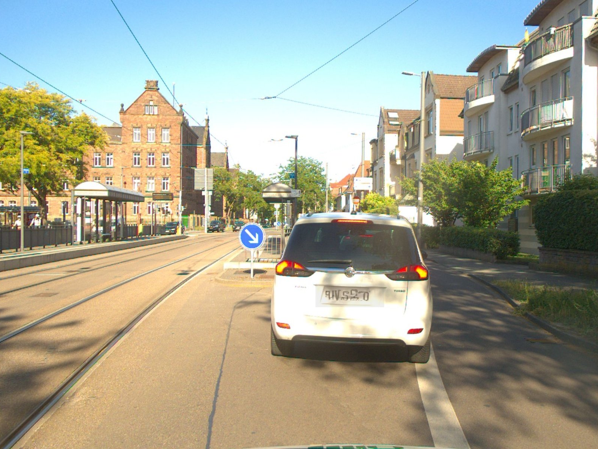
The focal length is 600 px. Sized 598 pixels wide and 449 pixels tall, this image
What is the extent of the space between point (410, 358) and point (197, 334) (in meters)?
3.35

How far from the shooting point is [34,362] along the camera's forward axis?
21.8ft

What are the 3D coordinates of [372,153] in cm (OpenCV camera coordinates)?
(931, -857, 7592)

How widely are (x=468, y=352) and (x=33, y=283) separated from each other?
38.0 feet

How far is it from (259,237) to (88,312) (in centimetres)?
554

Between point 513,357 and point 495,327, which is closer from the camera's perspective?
point 513,357

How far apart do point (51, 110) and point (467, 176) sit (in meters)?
43.7

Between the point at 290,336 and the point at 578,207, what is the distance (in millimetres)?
12776

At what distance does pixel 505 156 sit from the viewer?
112 ft

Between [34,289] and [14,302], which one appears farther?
[34,289]

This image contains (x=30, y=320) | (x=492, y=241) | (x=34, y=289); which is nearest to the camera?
(x=30, y=320)

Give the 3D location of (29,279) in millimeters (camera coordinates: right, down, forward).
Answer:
(-7138, 1392, 16339)

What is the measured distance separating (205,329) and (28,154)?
4740 cm

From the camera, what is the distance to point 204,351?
7297 mm

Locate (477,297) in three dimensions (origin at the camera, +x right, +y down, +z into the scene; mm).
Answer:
(3906, 1517, 13032)

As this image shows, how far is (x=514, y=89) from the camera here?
33.1m

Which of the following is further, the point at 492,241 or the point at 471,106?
the point at 471,106

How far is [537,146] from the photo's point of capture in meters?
29.0

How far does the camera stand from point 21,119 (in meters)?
53.7

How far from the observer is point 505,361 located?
694 centimetres

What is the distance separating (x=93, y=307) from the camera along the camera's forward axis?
11.0 metres

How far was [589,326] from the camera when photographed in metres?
8.40

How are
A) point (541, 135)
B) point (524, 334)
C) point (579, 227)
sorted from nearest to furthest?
1. point (524, 334)
2. point (579, 227)
3. point (541, 135)
